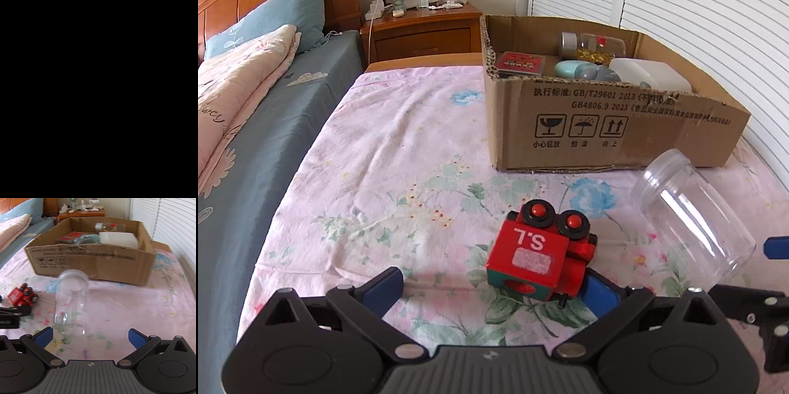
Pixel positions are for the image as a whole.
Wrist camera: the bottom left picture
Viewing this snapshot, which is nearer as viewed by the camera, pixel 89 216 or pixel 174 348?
pixel 174 348

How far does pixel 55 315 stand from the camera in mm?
174

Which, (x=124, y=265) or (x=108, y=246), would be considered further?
(x=124, y=265)

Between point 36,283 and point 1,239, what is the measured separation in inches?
29.51

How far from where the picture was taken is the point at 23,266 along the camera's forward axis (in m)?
0.287

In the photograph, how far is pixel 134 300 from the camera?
20.3cm

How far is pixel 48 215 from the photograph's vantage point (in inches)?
38.84

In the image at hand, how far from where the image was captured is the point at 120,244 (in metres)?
0.229

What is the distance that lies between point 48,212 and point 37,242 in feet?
3.812

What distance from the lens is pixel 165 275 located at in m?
0.248

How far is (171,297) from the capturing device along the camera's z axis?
0.205 meters

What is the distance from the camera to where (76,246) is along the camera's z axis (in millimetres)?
179

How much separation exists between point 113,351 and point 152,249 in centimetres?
17.8

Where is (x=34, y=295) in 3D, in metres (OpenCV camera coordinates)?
(-0.116, -0.001, 0.193)

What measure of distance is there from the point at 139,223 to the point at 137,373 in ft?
1.338

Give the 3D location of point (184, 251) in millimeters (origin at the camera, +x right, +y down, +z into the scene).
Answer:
(370, -194, 367)

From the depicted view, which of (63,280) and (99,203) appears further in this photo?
(99,203)

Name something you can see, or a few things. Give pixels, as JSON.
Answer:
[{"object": "clear jar", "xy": [71, 302]}]
